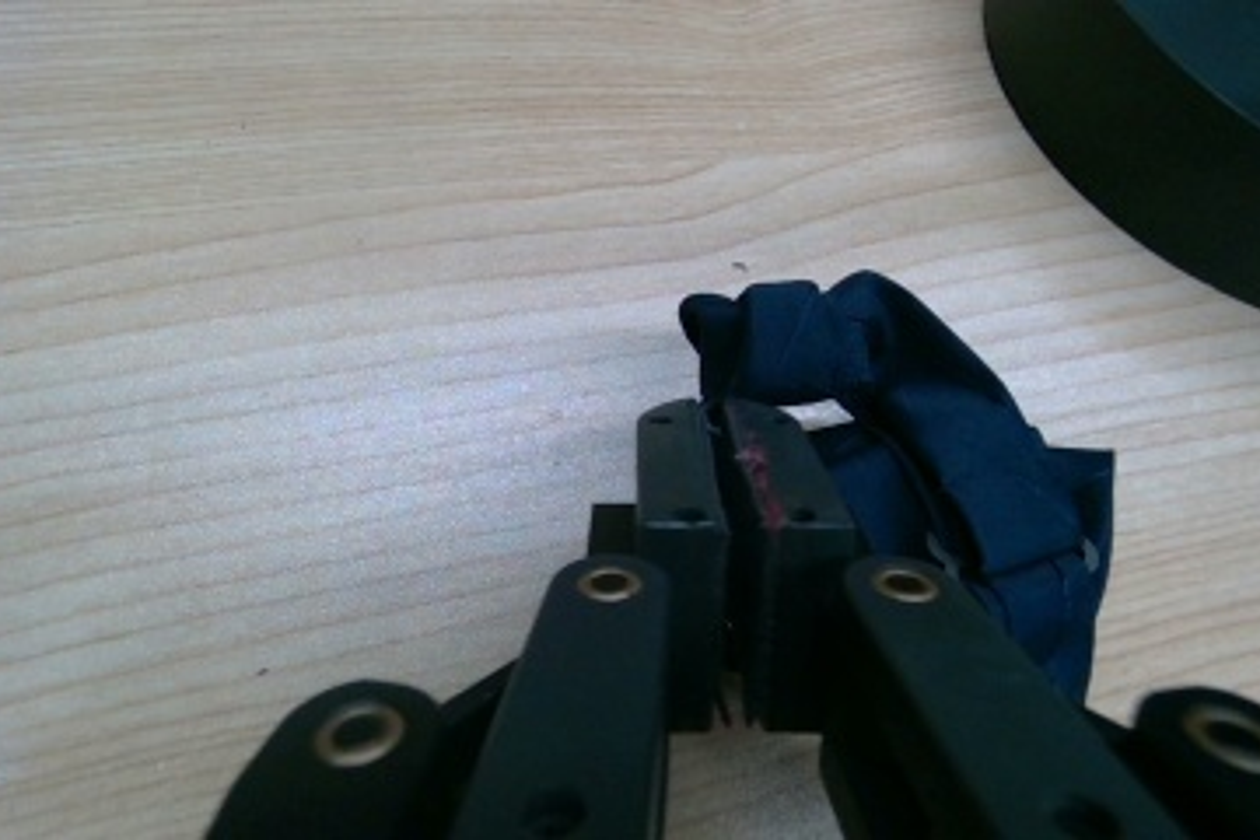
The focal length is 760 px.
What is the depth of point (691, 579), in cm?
7.6
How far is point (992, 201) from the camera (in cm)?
15.8
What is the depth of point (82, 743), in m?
0.10
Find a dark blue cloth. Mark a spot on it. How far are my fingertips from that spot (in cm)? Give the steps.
Where the fingertips would meet: at (702, 471), depth ≈ 11.4 cm
Dark blue cloth: at (978, 498), depth ≈ 9.0 cm
Ahead = object depth - fingertip depth = 9.0 - 11.4 = -2.4 cm
Right of the fingertips ≈ 3.1 cm
Down from the fingertips ≈ 0.2 cm
Straight-line distance = √(ahead² + right² + down²) = √((-2.4)² + 3.1² + 0.2²) = 3.9 cm
